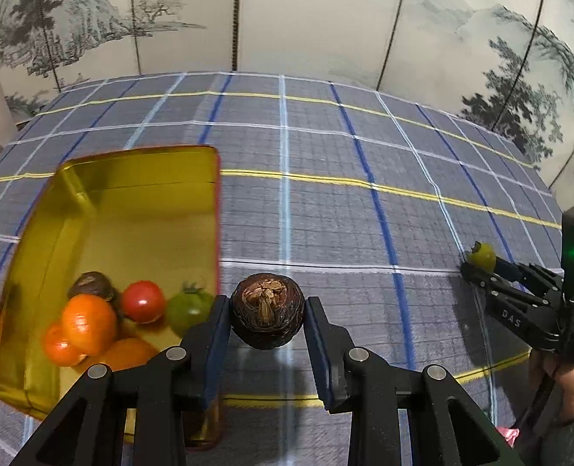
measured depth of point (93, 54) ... 73.7 centimetres
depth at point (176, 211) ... 23.9 centimetres
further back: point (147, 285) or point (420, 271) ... Point (420, 271)
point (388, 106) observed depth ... 47.5 centimetres
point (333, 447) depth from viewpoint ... 13.7 centimetres
